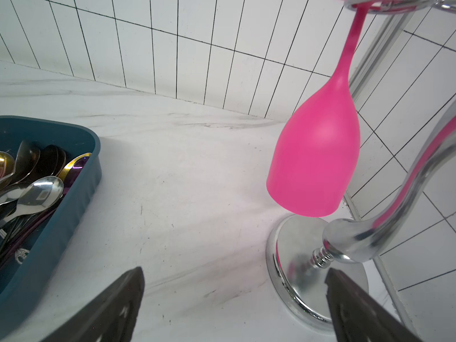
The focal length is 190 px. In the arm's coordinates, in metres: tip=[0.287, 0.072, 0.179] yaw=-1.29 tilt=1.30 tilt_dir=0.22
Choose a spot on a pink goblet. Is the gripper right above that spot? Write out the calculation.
Pink goblet: pixel (314, 160)
Spot straight below the gripper: (202, 341)
Gap right in the picture ≈ 0.071 m
Gap up in the picture ≈ 0.097 m
Picture right, in the arm's axes = (cos(yaw), sin(yaw)) = (cos(-1.29), sin(-1.29)) = (0.277, -0.961)
Picture up, in the arm's axes = (-sin(yaw), cos(yaw)) = (0.961, 0.277)
Move = gap right * picture right + gap up * picture up = 0.071 * (0.277, -0.961) + 0.097 * (0.961, 0.277) = (0.113, -0.041) m
Target = tip + move = (0.287, 0.072) + (0.113, -0.041) = (0.400, 0.031) m
Distance to move = sqrt(0.113^2 + (-0.041)^2) = 0.120 m
Lined up (within 0.02 m)? 0.120 >= 0.02, so no
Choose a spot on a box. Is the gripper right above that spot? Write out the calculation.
Box: pixel (66, 207)
Spot straight below the gripper: (202, 341)
Gap right in the picture ≈ -0.163 m
Gap up in the picture ≈ 0.089 m
Picture right, in the arm's axes = (cos(yaw), sin(yaw)) = (cos(-1.29), sin(-1.29)) = (0.277, -0.961)
Picture up, in the arm's axes = (-sin(yaw), cos(yaw)) = (0.961, 0.277)
Move = gap right * picture right + gap up * picture up = -0.163 * (0.277, -0.961) + 0.089 * (0.961, 0.277) = (0.040, 0.181) m
Target = tip + move = (0.287, 0.072) + (0.040, 0.181) = (0.327, 0.253) m
Distance to move = sqrt(0.040^2 + 0.181^2) = 0.185 m
Lined up (within 0.02 m)? 0.185 >= 0.02, so no
